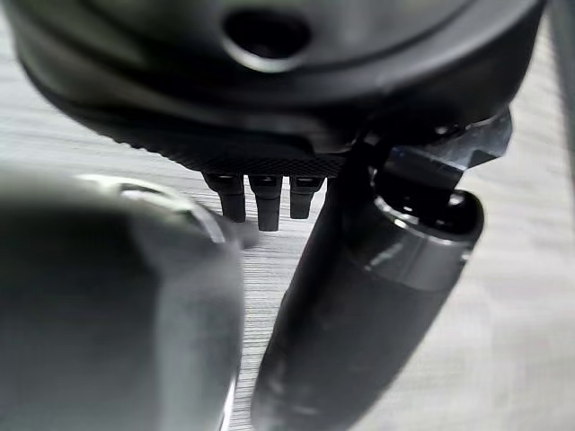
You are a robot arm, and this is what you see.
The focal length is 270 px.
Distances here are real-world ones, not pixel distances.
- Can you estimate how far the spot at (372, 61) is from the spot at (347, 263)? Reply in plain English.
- approx 1.5 in
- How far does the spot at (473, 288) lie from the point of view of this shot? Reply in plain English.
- I'd say 27.1 in.
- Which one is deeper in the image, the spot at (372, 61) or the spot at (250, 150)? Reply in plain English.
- It's the spot at (250, 150).
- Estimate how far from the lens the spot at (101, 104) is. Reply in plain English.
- I'd say 1.9 in.
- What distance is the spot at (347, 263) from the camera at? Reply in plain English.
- Estimated at 2.3 in.
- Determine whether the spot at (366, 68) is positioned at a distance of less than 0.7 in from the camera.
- no
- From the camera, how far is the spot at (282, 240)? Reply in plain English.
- 20.8 in.
